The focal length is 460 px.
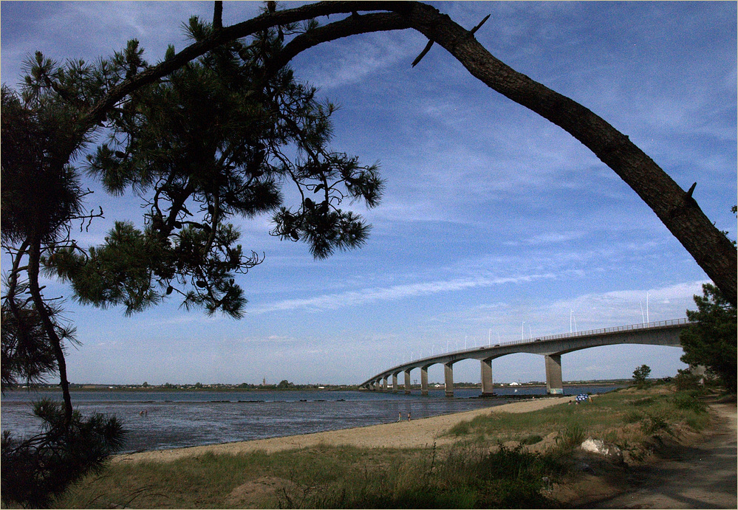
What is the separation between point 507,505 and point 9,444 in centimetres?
577

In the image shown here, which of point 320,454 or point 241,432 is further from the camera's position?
point 241,432

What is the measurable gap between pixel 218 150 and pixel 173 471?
10832mm

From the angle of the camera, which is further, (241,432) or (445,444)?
(241,432)

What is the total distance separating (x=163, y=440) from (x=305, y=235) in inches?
1097

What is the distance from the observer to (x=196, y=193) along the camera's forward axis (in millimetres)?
4348

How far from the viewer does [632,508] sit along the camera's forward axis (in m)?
6.11

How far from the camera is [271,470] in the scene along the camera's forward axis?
11.4 metres

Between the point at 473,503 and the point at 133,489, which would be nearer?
the point at 473,503

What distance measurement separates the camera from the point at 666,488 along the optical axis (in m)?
7.20

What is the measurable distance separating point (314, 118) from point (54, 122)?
2.40 m

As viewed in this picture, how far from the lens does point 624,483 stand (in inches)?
306

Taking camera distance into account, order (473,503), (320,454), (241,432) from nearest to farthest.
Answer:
(473,503), (320,454), (241,432)

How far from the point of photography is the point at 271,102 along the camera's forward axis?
15.3 feet

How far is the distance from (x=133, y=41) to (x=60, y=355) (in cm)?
280

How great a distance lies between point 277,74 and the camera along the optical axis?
4848mm

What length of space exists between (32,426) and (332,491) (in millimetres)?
4946

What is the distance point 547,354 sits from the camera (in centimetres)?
6688

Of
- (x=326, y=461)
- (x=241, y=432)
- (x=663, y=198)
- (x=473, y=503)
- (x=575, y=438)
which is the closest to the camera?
(x=663, y=198)

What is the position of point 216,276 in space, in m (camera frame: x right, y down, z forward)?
(-1.46, 0.20, 4.41)

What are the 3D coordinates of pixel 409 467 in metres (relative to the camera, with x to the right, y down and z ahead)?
(0.72, 3.78, 8.23)

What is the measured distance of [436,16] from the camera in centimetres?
327

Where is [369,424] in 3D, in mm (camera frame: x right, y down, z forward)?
(59, 13565, 36969)
